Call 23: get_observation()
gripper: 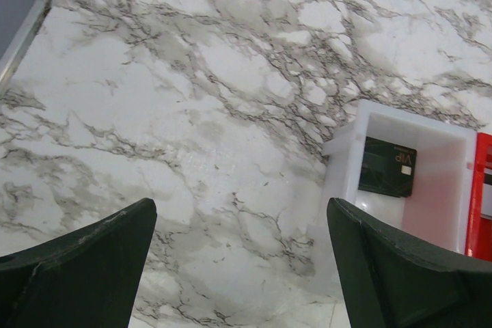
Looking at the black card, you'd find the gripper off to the left in this shot.
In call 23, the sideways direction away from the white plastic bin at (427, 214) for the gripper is left.
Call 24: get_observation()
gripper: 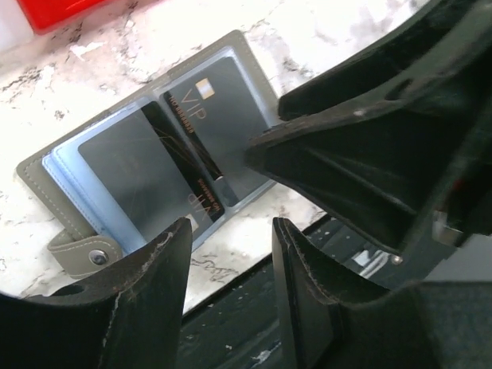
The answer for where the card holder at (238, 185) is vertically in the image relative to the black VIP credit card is down.
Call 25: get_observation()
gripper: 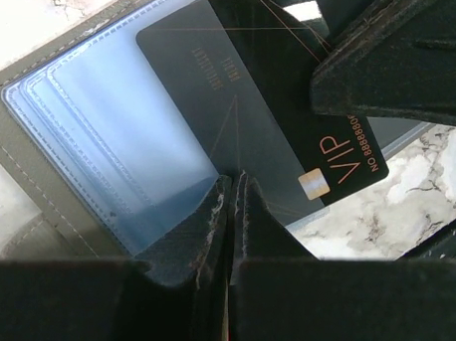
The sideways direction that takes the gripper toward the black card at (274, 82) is right.
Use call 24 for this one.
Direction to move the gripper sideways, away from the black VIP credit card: right.
